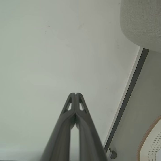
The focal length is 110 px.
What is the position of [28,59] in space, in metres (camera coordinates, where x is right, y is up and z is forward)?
(-0.303, 0.120, 0.630)

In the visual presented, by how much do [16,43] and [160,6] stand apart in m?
0.628

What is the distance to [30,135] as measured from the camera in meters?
0.863

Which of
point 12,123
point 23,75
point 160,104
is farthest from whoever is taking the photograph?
point 12,123

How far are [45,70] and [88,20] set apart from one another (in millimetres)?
364

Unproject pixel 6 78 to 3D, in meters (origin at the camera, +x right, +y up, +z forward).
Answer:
(-0.463, 0.015, 0.658)

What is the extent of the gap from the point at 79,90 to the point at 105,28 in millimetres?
393

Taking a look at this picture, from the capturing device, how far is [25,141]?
879 mm

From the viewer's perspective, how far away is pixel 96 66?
68.2cm

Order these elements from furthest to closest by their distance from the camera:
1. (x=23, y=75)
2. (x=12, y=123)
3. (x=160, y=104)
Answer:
(x=12, y=123) → (x=23, y=75) → (x=160, y=104)

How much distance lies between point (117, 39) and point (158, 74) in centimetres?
29.4

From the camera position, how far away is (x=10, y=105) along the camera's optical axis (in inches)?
28.87

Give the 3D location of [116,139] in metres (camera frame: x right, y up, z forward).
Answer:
(0.320, -0.520, 0.931)

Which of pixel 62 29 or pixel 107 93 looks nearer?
pixel 62 29

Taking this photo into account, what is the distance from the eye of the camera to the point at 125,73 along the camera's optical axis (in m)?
0.718

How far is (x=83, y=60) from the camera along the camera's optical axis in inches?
26.03

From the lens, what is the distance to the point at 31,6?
53.5 centimetres

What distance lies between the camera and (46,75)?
2.217 ft

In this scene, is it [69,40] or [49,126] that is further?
[49,126]

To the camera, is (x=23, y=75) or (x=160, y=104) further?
(x=23, y=75)

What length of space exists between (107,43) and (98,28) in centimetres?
9.5

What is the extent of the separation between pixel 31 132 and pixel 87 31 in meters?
0.848

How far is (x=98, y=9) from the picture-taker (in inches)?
22.35
